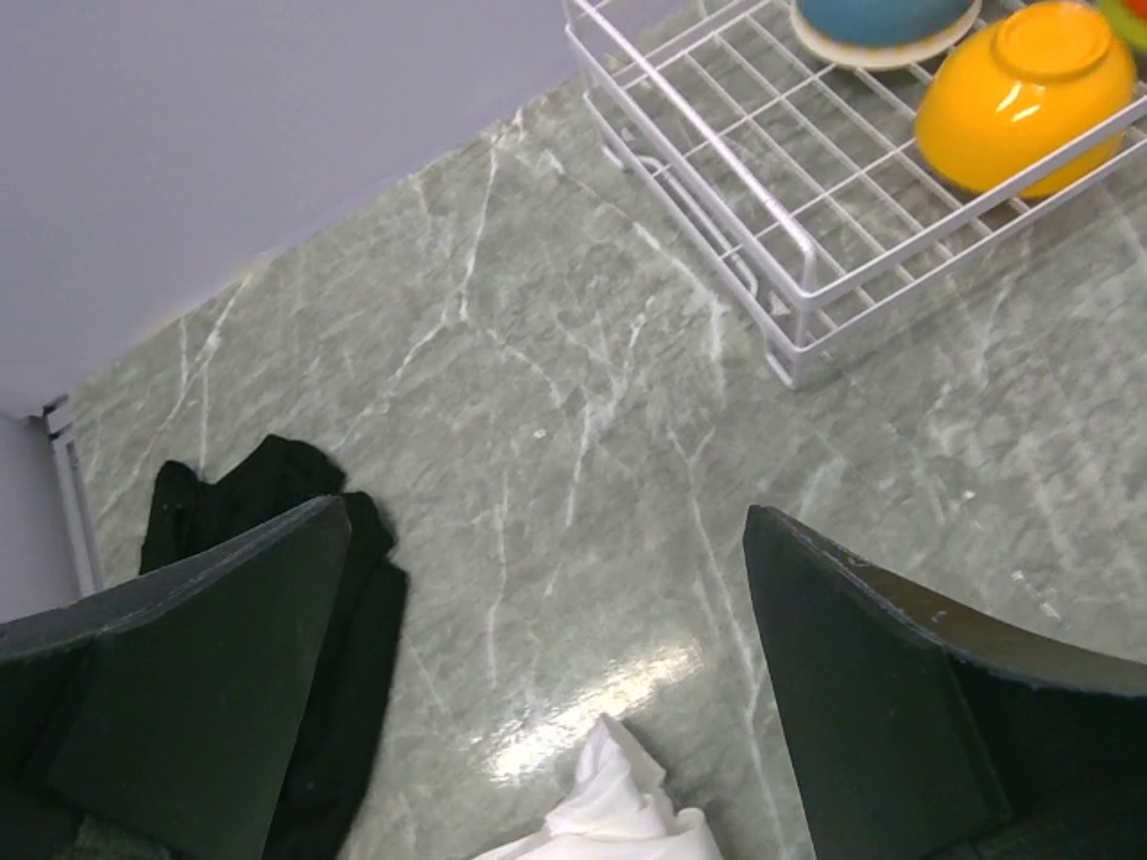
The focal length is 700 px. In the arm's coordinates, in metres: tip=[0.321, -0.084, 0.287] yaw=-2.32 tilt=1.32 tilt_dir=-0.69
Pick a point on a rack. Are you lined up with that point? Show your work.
Rack: pixel (778, 153)
Spot straight below the gripper: (673, 668)
Error right in the picture ≈ 0.095 m
Error up in the picture ≈ 0.353 m
Picture right, in the arm's axes = (cos(yaw), sin(yaw)) = (cos(-2.32), sin(-2.32)) = (-0.681, -0.732)
Picture up, in the arm's axes = (-sin(yaw), cos(yaw)) = (0.732, -0.681)
Move = error right * picture right + error up * picture up = 0.095 * (-0.681, -0.732) + 0.353 * (0.732, -0.681) = (0.194, -0.310) m
Target = tip + move = (0.321, -0.084) + (0.194, -0.310) = (0.515, -0.394) m
Distance to move = sqrt(0.194^2 + (-0.310)^2) = 0.366 m
Lined up (within 0.02 m)? 0.366 >= 0.02, so no
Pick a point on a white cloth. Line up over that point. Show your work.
White cloth: pixel (615, 816)
Spot straight below the gripper: (673, 668)
Error right in the picture ≈ -0.026 m
Error up in the picture ≈ -0.072 m
Picture right, in the arm's axes = (cos(yaw), sin(yaw)) = (cos(-2.32), sin(-2.32)) = (-0.681, -0.732)
Picture up, in the arm's axes = (-sin(yaw), cos(yaw)) = (0.732, -0.681)
Move = error right * picture right + error up * picture up = -0.026 * (-0.681, -0.732) + (-0.072) * (0.732, -0.681) = (-0.035, 0.068) m
Target = tip + move = (0.321, -0.084) + (-0.035, 0.068) = (0.286, -0.016) m
Distance to move = sqrt((-0.035)^2 + 0.068^2) = 0.076 m
Already lined up (within 0.02 m)? 0.076 >= 0.02, so no
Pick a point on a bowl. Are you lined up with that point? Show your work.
Bowl: pixel (1045, 72)
Spot straight below the gripper: (673, 668)
Error right in the picture ≈ 0.219 m
Error up in the picture ≈ 0.279 m
Picture right, in the arm's axes = (cos(yaw), sin(yaw)) = (cos(-2.32), sin(-2.32)) = (-0.681, -0.732)
Picture up, in the arm's axes = (-sin(yaw), cos(yaw)) = (0.732, -0.681)
Move = error right * picture right + error up * picture up = 0.219 * (-0.681, -0.732) + 0.279 * (0.732, -0.681) = (0.055, -0.350) m
Target = tip + move = (0.321, -0.084) + (0.055, -0.350) = (0.376, -0.434) m
Distance to move = sqrt(0.055^2 + (-0.350)^2) = 0.354 m
Lined up (within 0.02 m)? 0.354 >= 0.02, so no
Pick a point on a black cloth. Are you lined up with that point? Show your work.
Black cloth: pixel (284, 473)
Spot straight below the gripper: (673, 668)
Error right in the picture ≈ -0.250 m
Error up in the picture ≈ 0.124 m
Picture right, in the arm's axes = (cos(yaw), sin(yaw)) = (cos(-2.32), sin(-2.32)) = (-0.681, -0.732)
Picture up, in the arm's axes = (-sin(yaw), cos(yaw)) = (0.732, -0.681)
Move = error right * picture right + error up * picture up = -0.250 * (-0.681, -0.732) + 0.124 * (0.732, -0.681) = (0.261, 0.099) m
Target = tip + move = (0.321, -0.084) + (0.261, 0.099) = (0.582, 0.015) m
Distance to move = sqrt(0.261^2 + 0.099^2) = 0.279 m
Lined up (within 0.02 m)? 0.279 >= 0.02, so no
